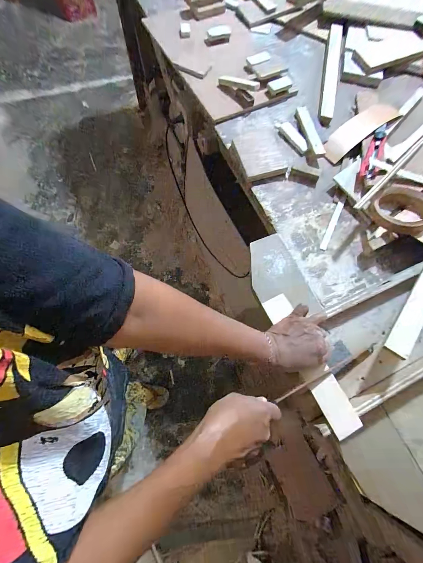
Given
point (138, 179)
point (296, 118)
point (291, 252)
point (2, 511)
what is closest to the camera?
point (2, 511)

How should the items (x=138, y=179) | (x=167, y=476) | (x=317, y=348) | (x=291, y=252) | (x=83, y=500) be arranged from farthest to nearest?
(x=138, y=179) > (x=291, y=252) > (x=317, y=348) > (x=167, y=476) > (x=83, y=500)

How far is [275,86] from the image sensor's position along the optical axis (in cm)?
61.2

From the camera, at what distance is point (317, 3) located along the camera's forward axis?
705mm

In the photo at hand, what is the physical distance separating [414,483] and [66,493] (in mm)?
471

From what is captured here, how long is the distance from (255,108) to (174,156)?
0.735 m

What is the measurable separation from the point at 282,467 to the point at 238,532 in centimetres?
28.7

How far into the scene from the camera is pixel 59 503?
0.629 feet

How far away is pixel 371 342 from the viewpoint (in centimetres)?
42.1

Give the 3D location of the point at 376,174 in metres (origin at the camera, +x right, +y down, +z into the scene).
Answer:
(0.330, -0.214, 0.505)

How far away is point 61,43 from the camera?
64.67 inches

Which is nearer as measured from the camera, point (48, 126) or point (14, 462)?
point (14, 462)

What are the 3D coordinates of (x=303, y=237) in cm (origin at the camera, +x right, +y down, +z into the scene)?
(18.3, -8.8, 50.2)

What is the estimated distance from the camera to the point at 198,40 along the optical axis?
2.206 ft

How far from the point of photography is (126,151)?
1.414 metres

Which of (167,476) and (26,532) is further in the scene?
(167,476)

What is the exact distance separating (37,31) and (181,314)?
7.803 ft

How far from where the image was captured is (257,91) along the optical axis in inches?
23.63

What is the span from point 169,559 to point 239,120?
1.508 meters

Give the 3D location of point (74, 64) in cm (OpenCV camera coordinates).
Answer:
(-92.8, -147.4, 170.5)

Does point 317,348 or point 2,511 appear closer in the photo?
point 2,511

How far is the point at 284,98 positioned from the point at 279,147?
0.526 feet

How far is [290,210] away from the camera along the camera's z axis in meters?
0.521
